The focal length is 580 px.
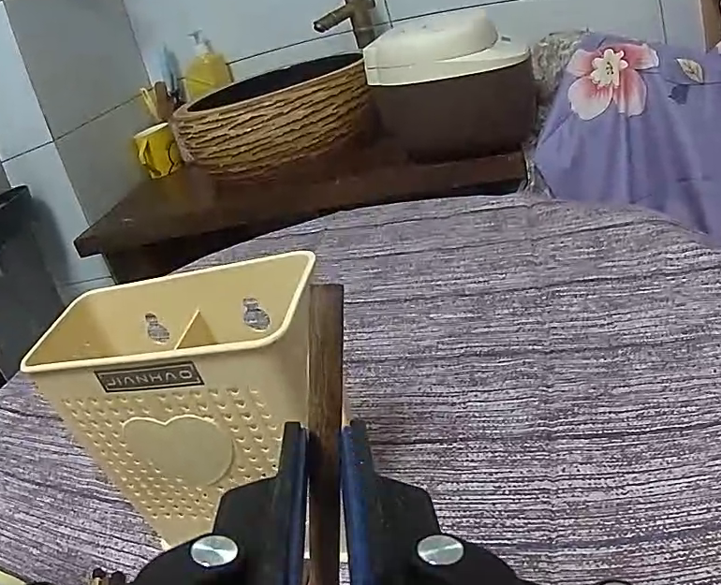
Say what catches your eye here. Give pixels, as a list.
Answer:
- dark wooden chopstick (325, 362)

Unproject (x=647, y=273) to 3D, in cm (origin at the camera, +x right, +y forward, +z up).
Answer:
(23.5, 42.9, 1.5)

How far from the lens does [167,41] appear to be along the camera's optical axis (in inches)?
47.18

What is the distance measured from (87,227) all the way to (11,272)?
18.3 centimetres

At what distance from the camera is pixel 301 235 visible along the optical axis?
67.8 centimetres

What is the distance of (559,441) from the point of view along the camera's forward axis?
320 mm

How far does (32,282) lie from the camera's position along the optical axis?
1.047 m

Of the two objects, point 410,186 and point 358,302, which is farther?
point 410,186

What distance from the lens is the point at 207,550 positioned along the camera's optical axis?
0.078 metres

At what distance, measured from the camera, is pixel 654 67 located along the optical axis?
66.3 cm

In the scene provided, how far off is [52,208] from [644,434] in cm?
108.0

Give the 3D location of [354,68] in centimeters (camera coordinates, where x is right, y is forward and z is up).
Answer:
(-0.6, 86.1, 35.3)

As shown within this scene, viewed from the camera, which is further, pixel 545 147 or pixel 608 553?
pixel 545 147

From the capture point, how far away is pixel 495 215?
0.589 m

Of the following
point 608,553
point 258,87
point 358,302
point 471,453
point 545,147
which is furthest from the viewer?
point 258,87

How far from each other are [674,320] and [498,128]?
44.8 cm

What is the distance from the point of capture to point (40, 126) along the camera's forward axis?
0.922m

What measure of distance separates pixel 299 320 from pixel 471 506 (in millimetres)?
158
